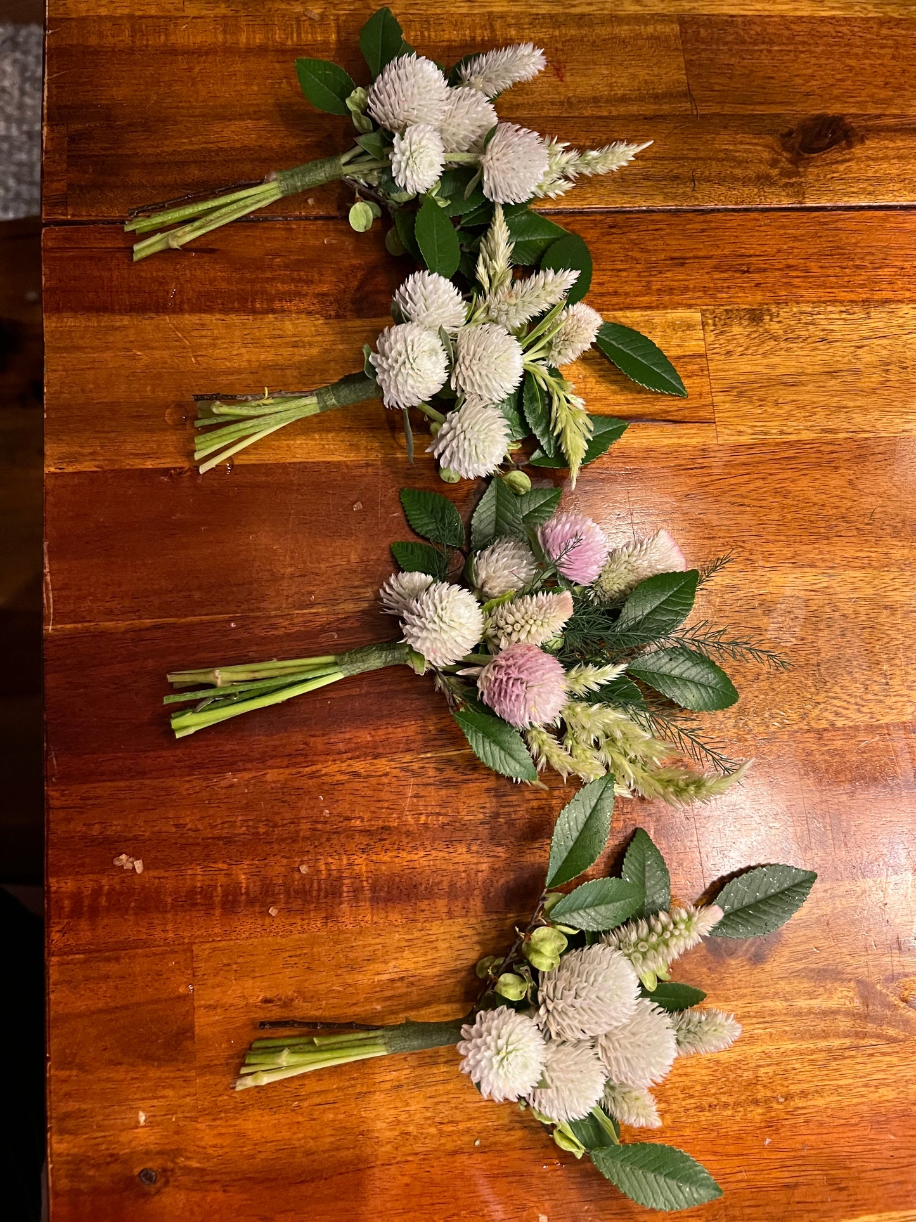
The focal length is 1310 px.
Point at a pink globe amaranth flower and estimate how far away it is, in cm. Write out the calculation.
Location: (524, 686)
Opposite edges: (483, 669), (565, 702)
Apparent span = √((565 − 483)² + (702 − 669)²) = 88 px
Physical span ≈ 2.2 cm
Depth = focal length × physical span / apparent span = 1310 × 2.2 / 88 = 32.8 cm
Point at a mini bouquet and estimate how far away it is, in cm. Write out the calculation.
Location: (532, 648)
Opposite edges: (170, 677), (781, 663)
Apparent span = √((781 − 170)² + (677 − 663)²) = 611 px
Physical span ≈ 16.3 cm
Depth = focal length × physical span / apparent span = 1310 × 16.3 / 611 = 34.9 cm
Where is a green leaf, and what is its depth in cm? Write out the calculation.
Location: (656, 1176)
Opposite edges: (590, 1156), (721, 1194)
Apparent span = √((721 − 590)² + (1194 − 1156)²) = 136 px
Physical span ≈ 3.5 cm
Depth = focal length × physical span / apparent span = 1310 × 3.5 / 136 = 33.7 cm
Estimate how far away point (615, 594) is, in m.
0.362
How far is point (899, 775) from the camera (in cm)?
37.5
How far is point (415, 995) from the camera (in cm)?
34.7
